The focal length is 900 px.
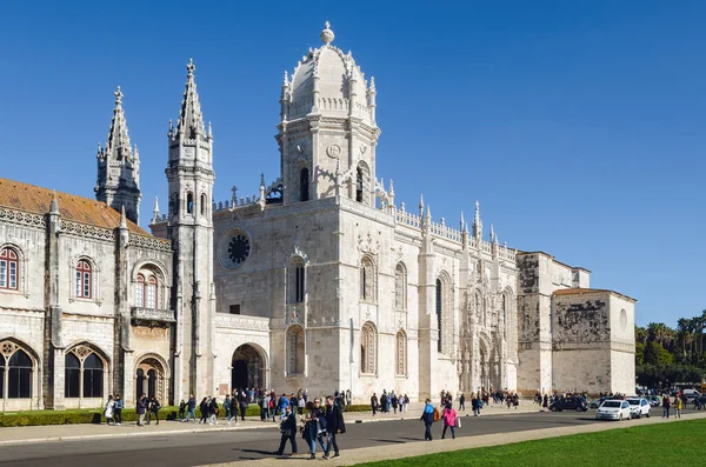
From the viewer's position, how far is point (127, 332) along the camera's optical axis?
4609 cm

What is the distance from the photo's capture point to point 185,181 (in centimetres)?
5147

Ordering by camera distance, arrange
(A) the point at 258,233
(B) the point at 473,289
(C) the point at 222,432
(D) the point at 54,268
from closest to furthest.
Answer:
(C) the point at 222,432 → (D) the point at 54,268 → (A) the point at 258,233 → (B) the point at 473,289

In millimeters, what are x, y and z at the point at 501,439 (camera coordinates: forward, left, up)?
(31625, -5218, -7218)

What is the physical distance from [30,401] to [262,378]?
1792cm

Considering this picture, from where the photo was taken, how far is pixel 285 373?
57.0 m

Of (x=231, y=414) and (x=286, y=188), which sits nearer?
(x=231, y=414)

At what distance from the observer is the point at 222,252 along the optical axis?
62000mm

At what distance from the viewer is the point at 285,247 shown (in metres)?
58.7

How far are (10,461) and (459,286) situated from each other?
52059mm

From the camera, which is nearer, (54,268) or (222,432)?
(222,432)

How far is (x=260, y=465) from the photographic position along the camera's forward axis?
2272 centimetres

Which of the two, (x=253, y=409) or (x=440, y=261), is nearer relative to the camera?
(x=253, y=409)

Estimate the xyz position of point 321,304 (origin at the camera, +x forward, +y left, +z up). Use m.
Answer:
(56.69, 1.96, -4.44)

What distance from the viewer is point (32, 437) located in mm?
31078

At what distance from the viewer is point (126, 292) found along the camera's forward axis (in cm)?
4650

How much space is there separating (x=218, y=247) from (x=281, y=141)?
8.51 m

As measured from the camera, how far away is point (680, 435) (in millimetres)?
33219

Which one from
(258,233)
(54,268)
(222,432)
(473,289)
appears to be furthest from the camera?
(473,289)

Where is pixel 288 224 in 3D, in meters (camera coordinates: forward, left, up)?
(58.84, 4.18, 0.61)

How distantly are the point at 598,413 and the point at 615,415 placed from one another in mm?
1007

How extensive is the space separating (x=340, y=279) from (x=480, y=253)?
22666 mm

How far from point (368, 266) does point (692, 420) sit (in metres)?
23.0
